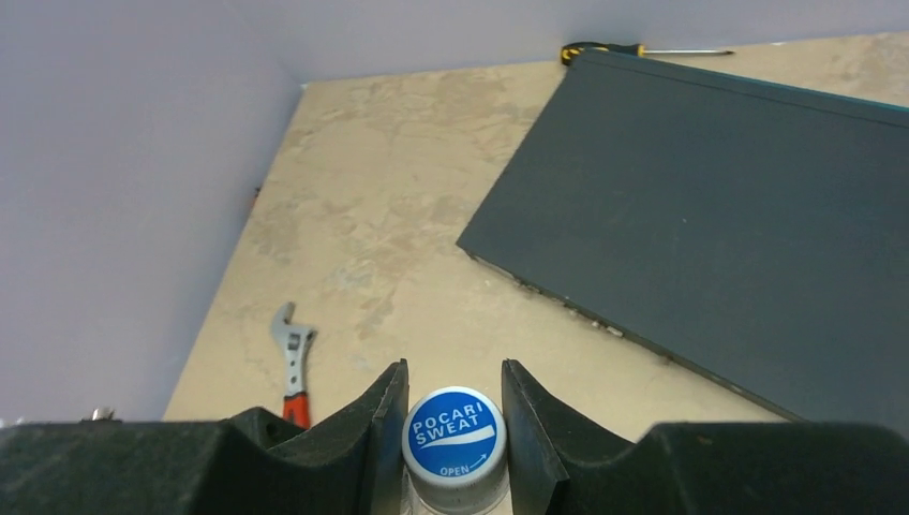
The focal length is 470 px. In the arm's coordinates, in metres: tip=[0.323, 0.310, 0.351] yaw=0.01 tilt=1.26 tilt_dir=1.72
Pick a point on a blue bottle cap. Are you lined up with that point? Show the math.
Blue bottle cap: at (455, 431)
Going straight down, the gripper lands at: (603, 464)
Gap right in the image ≈ 0.008 m, ignoring height (the point only appears left of the landing spot because of the viewpoint)
Gap up in the image ≈ -0.019 m, ignoring height (the point only appears above the landing spot because of the viewpoint)
Image right, in the arm's axes = (cos(yaw), sin(yaw)) = (cos(0.01), sin(0.01)) = (1.000, 0.010)
Image up, in the arm's axes = (-sin(yaw), cos(yaw)) = (-0.010, 1.000)
Move = gap right × image right + gap up × image up = 0.008 × (1.000, 0.010) + (-0.019) × (-0.010, 1.000) = (0.008, -0.019) m
New position = tip + move = (0.323, 0.310) + (0.008, -0.019) = (0.331, 0.291) m
Length of the move = √(0.008² + (-0.019)²) = 0.021 m
Lined up (within 0.02 m)? 0.021 ≥ 0.02, so no
